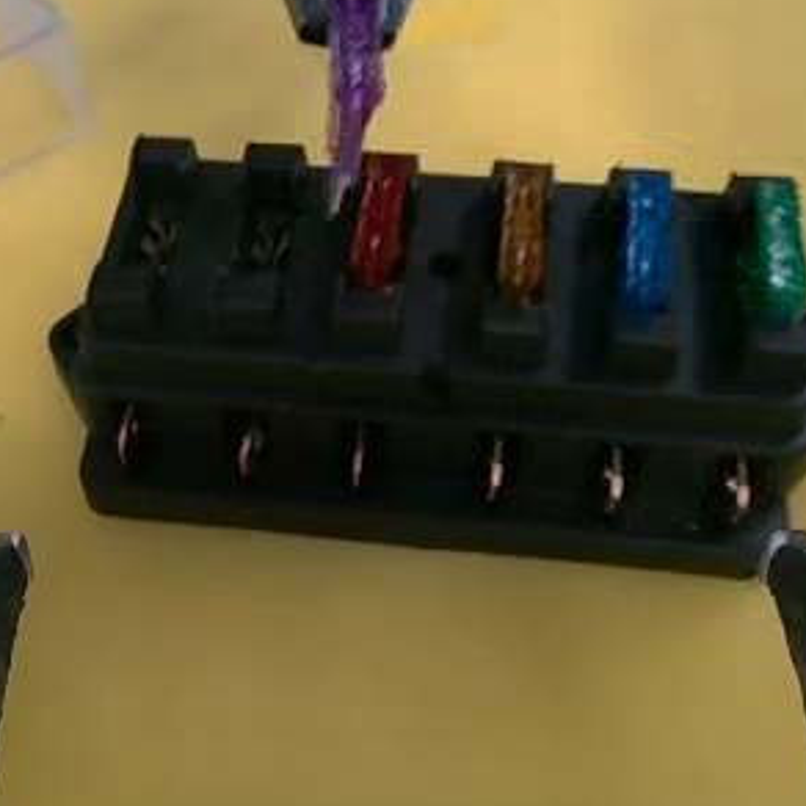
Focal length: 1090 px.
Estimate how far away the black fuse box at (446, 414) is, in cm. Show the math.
Actual span ≈ 5.3 cm
Edge pixels: (434, 544), (469, 179)
Apparent span = √((469 - 434)² + (544 - 179)²) = 367 px
Distance from the camera = focal length · actual span / apparent span = 1090 · 5.3 / 367 = 15.7 cm
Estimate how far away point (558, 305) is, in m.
0.145
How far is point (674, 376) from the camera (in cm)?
13.8
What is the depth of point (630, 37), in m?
0.214
